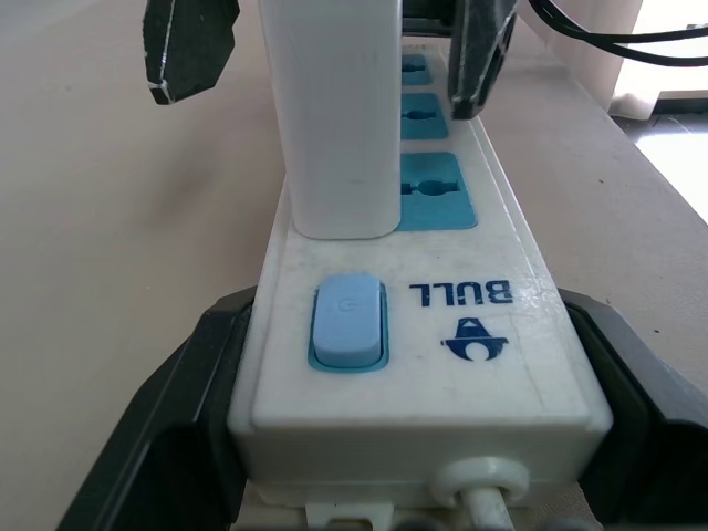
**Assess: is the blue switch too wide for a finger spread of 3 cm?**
Nope.

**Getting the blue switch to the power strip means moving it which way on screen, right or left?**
right

